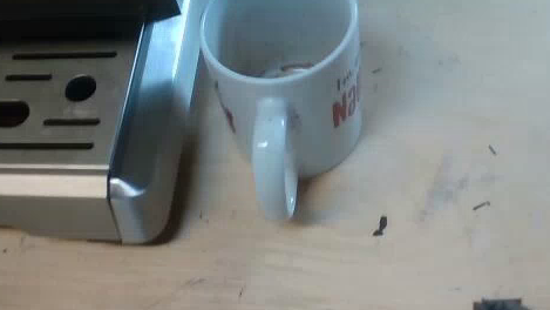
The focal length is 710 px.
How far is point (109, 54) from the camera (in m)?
0.426
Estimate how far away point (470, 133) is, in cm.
42.3
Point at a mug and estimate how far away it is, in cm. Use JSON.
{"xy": [280, 32], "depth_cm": 41.9}
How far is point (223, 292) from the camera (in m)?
0.400
